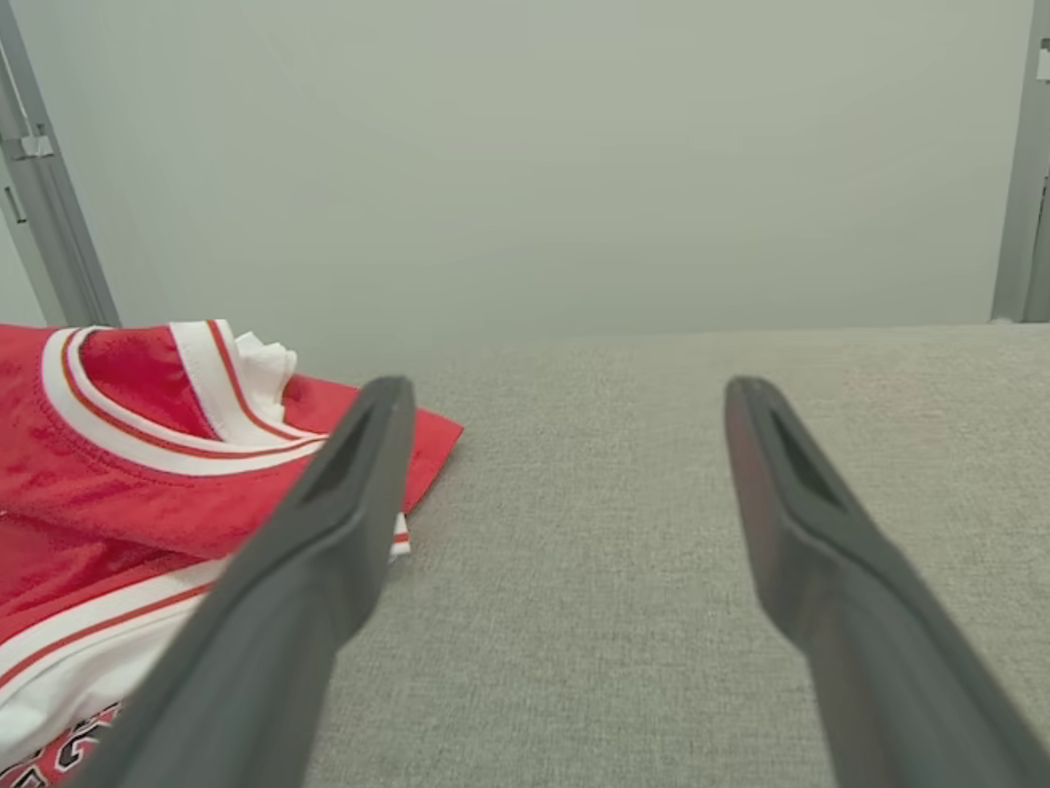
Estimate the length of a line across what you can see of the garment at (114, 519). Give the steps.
Real size ≈ 16.6 cm
Edges: (55, 780), (159, 327)
Size in pixels = √((159 − 55)² + (780 − 327)²) = 465 px
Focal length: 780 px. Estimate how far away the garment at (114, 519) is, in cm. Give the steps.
Depth = focal length × real size ÷ size in pixels = 780 × 16.6 ÷ 465 = 27.8 cm
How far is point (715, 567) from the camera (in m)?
0.30
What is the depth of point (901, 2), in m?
0.66
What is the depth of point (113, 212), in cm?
85.7
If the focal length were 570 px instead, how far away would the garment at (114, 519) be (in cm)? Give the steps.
Depth = focal length × real size ÷ size in pixels = 570 × 16.6 ÷ 465 = 20.3 cm
